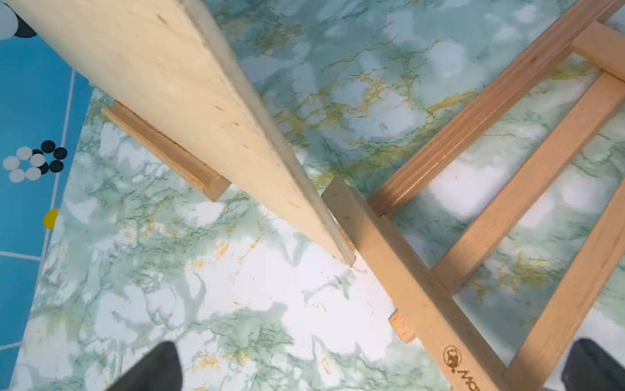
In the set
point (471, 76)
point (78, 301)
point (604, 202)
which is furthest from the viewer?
point (78, 301)

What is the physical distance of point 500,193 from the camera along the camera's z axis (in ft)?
0.830

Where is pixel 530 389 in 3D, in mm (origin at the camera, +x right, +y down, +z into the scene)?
(121, 98, 217)

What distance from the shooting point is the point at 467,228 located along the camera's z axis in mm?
268

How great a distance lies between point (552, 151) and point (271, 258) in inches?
9.47

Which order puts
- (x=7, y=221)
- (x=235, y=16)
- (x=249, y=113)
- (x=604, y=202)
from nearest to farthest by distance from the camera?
(x=249, y=113) < (x=604, y=202) < (x=235, y=16) < (x=7, y=221)

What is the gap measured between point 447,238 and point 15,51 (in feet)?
1.972

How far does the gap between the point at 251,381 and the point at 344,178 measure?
0.175 m

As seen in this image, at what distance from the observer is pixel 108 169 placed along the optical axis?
515mm

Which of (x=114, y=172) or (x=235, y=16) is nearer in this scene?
(x=235, y=16)

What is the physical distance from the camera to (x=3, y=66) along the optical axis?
55.4cm

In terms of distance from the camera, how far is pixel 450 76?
0.296 m

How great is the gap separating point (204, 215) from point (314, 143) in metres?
0.138

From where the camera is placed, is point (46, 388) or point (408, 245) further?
point (46, 388)

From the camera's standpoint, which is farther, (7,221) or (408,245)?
(7,221)

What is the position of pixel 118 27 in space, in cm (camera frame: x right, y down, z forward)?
(-8.6, -7.2, 18.1)

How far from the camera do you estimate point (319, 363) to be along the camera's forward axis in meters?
0.326

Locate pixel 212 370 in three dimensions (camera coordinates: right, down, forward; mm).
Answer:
(-84, 140, 383)

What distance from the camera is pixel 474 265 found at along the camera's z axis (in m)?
0.259

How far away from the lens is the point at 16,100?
1.874 feet

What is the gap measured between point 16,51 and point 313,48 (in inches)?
17.24

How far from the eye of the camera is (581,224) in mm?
237

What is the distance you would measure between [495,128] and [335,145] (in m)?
0.134
